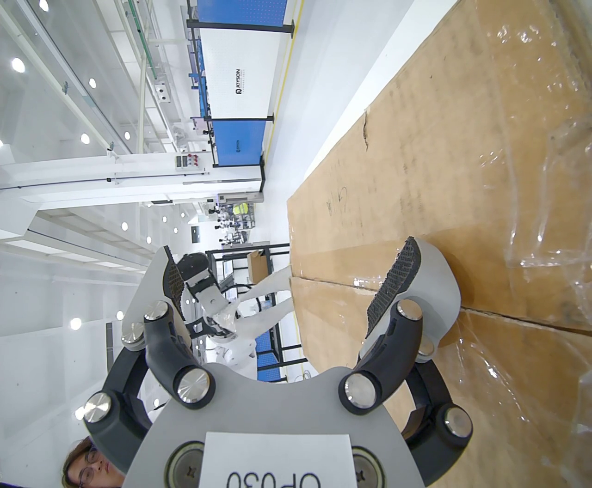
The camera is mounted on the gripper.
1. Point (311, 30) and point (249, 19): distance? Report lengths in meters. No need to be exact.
It comes to 0.8m.
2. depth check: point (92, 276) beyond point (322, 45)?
Yes
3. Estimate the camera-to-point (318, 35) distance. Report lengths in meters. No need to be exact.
Maybe 1.8m.
